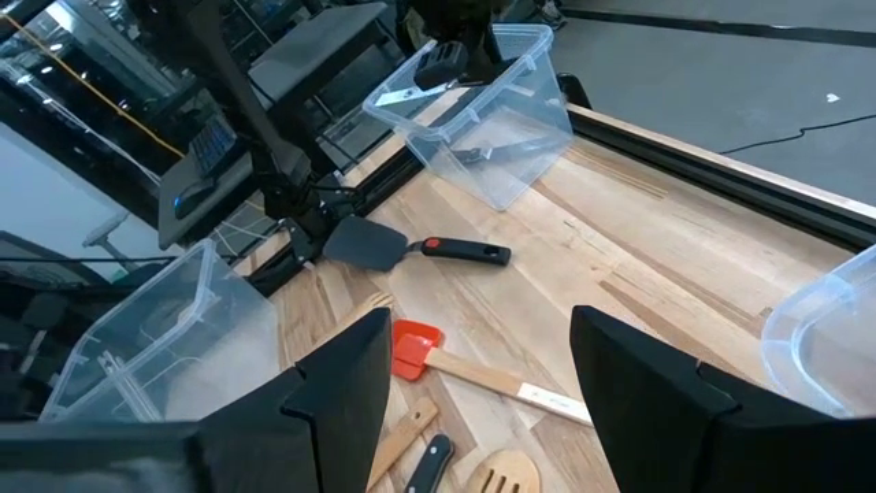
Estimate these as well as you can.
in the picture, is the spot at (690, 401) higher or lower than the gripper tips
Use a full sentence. In the picture, the spot at (690, 401) appears lower than the gripper tips.
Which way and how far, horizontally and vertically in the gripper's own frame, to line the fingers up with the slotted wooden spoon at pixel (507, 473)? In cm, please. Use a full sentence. The sideways and vertical offset from the gripper's axis to the slotted wooden spoon at pixel (507, 473) is 3.8 centimeters to the right and 23.8 centimeters down.
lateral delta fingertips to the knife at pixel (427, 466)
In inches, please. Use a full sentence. Laterally, the knife at pixel (427, 466) lies away from the gripper tips by 1.1 inches to the left.
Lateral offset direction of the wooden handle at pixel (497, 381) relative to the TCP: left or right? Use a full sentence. Horizontally, the wooden handle at pixel (497, 381) is offset from the gripper to the right.
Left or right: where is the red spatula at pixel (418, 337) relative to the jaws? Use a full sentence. To line up with the red spatula at pixel (418, 337), the gripper must shift left.
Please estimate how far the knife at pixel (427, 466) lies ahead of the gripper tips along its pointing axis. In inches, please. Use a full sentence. Counting only the direction the gripper points, the knife at pixel (427, 466) is ahead of the jaw tips by 7.7 inches.
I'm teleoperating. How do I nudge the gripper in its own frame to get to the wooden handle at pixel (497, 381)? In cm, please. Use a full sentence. In the gripper frame, the offset from the fingertips to the wooden handle at pixel (497, 381) is 3.7 centimeters to the right, 20.6 centimeters down and 24.6 centimeters forward.
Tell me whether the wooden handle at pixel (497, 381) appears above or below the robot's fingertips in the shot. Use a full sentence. In the shot, the wooden handle at pixel (497, 381) is below the robot's fingertips.
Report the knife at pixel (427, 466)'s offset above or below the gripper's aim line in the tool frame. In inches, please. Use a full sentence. In the gripper's own frame, the vertical correction needed to align with the knife at pixel (427, 466) is 10.2 inches down.
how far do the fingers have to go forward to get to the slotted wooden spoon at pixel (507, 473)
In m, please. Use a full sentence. The slotted wooden spoon at pixel (507, 473) lies ahead of the gripper tips, along the gripper axis, by 0.171 meters.
